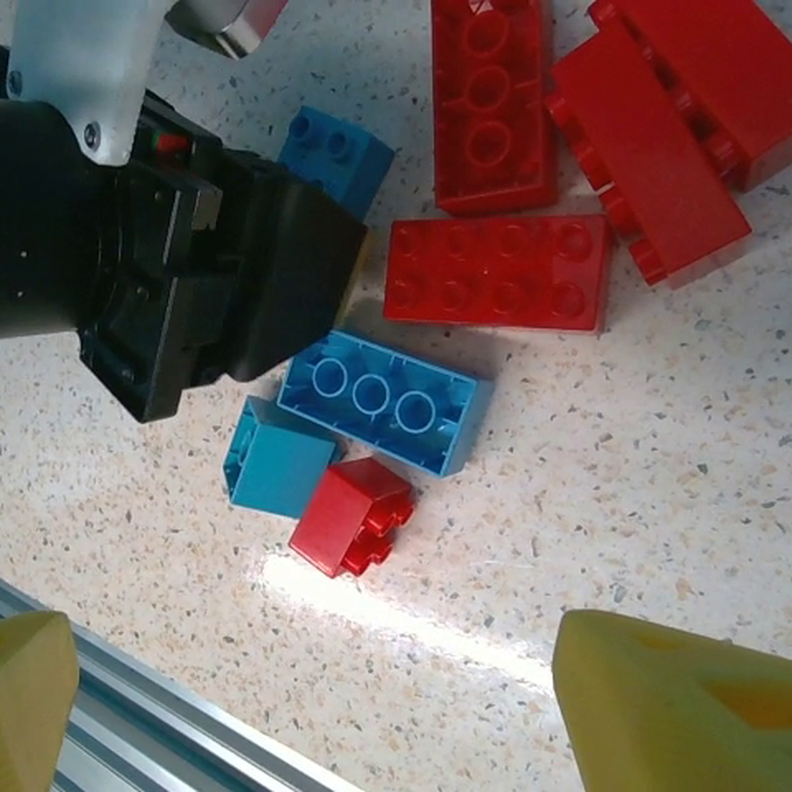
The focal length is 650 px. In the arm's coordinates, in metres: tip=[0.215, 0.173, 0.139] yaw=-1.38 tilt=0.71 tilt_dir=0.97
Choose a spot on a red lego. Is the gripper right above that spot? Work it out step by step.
Red lego: at (494, 141)
Going straight down, the gripper lands at: (524, 517)
Gap right in the picture ≈ -0.001 m
Gap up in the picture ≈ 0.112 m
Picture right, in the arm's axes = (cos(yaw), sin(yaw)) = (cos(-1.38), sin(-1.38)) = (0.190, -0.982)
Picture up, in the arm's axes = (-sin(yaw), cos(yaw)) = (0.982, 0.190)
Move = gap right × picture right + gap up × picture up = -0.001 × (0.190, -0.982) + 0.112 × (0.982, 0.190) = (0.110, 0.022) m
New position = tip + move = (0.215, 0.173) + (0.110, 0.022) = (0.325, 0.195) m
Length of the move = √(0.110² + 0.022²) = 0.112 m
Lined up (within 0.02 m)? 0.112 ≥ 0.02, so no
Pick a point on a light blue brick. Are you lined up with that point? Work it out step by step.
Light blue brick: at (278, 461)
Going straight down, the gripper lands at: (524, 517)
Gap right in the picture ≈ -0.076 m
Gap up in the picture ≈ 0.018 m
Picture right, in the arm's axes = (cos(yaw), sin(yaw)) = (cos(-1.38), sin(-1.38)) = (0.190, -0.982)
Picture up, in the arm's axes = (-sin(yaw), cos(yaw)) = (0.982, 0.190)
Move = gap right × picture right + gap up × picture up = -0.076 × (0.190, -0.982) + 0.018 × (0.982, 0.190) = (0.003, 0.078) m
New position = tip + move = (0.215, 0.173) + (0.003, 0.078) = (0.218, 0.251) m
Length of the move = √(0.003² + 0.078²) = 0.078 m
Lined up (within 0.02 m)? 0.078 ≥ 0.02, so no
